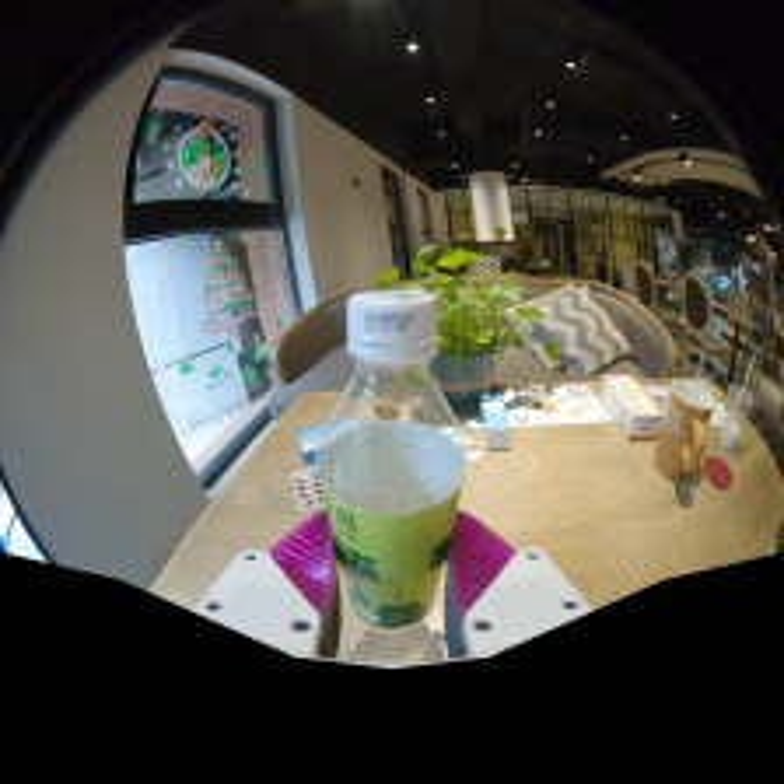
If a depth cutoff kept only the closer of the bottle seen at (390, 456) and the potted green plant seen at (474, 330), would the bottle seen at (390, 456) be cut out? No
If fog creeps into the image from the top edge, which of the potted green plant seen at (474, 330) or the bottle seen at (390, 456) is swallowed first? The potted green plant
